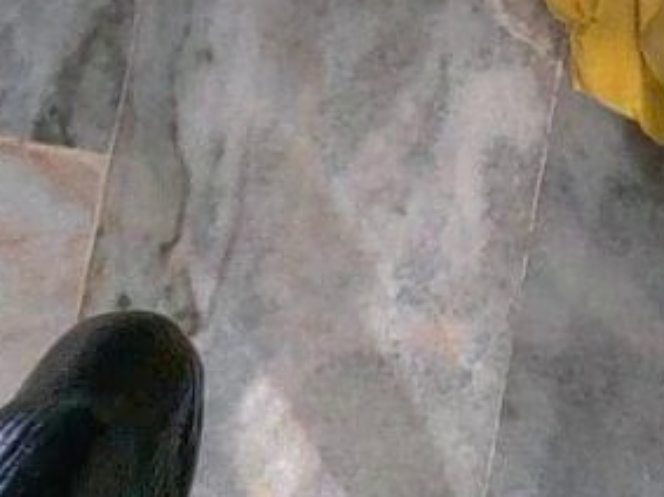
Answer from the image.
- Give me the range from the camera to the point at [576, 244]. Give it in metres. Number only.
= 0.662
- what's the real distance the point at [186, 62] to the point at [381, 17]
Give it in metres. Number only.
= 0.146
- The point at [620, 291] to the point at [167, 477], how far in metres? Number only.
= 0.604
